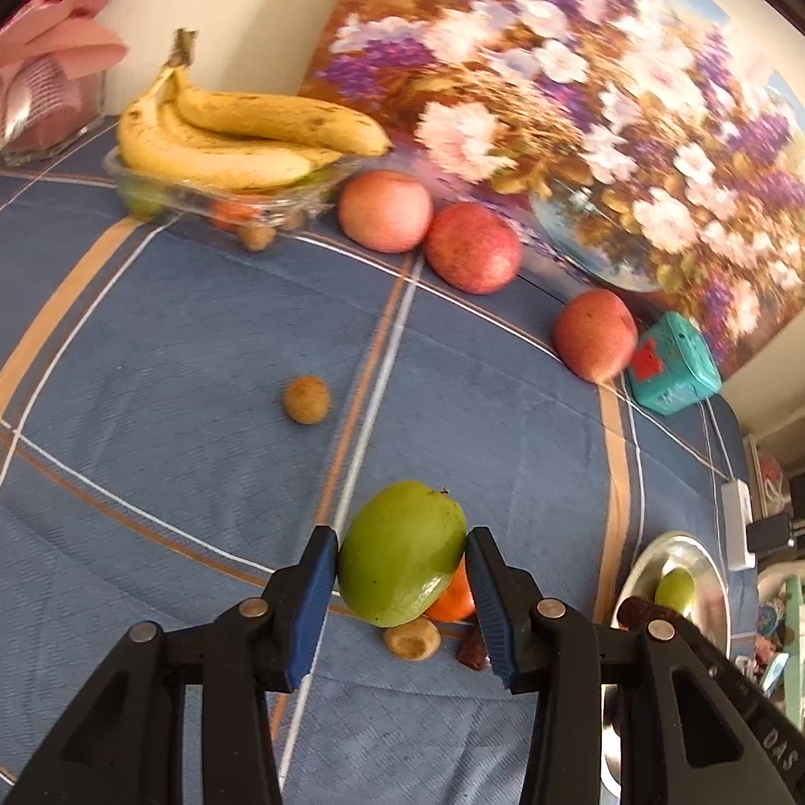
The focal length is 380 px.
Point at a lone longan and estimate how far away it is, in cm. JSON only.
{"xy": [305, 400], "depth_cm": 18.9}
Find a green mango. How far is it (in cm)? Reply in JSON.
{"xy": [400, 552], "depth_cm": 10.5}
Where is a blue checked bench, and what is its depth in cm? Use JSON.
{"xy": [143, 372], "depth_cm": 17.8}
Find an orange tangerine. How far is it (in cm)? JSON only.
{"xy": [456, 598], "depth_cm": 16.8}
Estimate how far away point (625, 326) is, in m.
0.262
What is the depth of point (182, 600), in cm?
14.7
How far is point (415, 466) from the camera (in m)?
0.215
